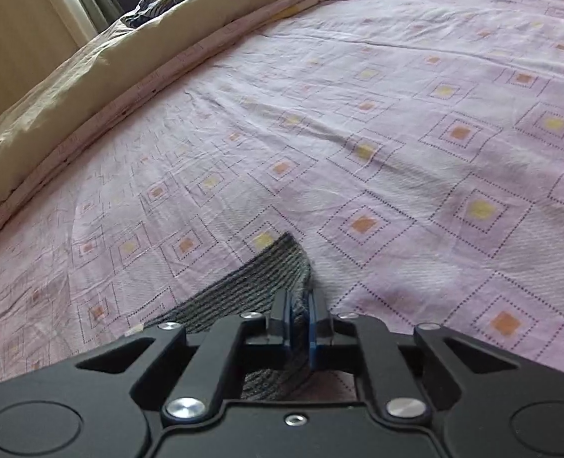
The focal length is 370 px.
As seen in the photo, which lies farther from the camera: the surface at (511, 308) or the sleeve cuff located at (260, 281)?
In terms of distance to the camera, between the surface at (511, 308) and the sleeve cuff located at (260, 281) the larger belongs to the sleeve cuff located at (260, 281).

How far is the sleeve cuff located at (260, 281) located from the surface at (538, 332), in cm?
Going straight from the sleeve cuff located at (260, 281) to the surface at (538, 332) covers 12.0 cm.

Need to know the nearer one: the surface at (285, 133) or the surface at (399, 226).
Of the surface at (399, 226) and the surface at (285, 133), the one nearer the lens is the surface at (399, 226).

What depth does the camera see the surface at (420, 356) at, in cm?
The scene depth at the surface at (420, 356) is 8.0 cm.

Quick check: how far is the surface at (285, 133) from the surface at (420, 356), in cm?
From the surface at (285, 133) to the surface at (420, 356) it is 23.2 cm.

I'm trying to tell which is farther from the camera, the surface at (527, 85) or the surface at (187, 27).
Of the surface at (527, 85) and the surface at (187, 27), the one farther from the camera is the surface at (187, 27).

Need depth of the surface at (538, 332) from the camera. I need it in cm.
The camera sees the surface at (538, 332) at a depth of 11.2 cm.

